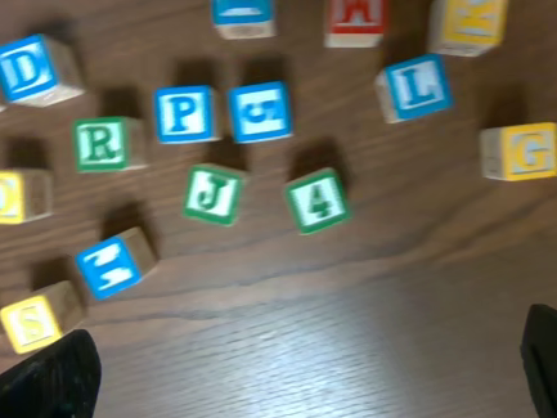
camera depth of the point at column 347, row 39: 23 cm.
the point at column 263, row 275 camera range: 28 cm.
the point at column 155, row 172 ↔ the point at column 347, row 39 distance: 14 cm.
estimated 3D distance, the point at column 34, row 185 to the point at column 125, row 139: 7 cm.
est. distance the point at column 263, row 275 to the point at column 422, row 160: 13 cm.
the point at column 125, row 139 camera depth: 24 cm.
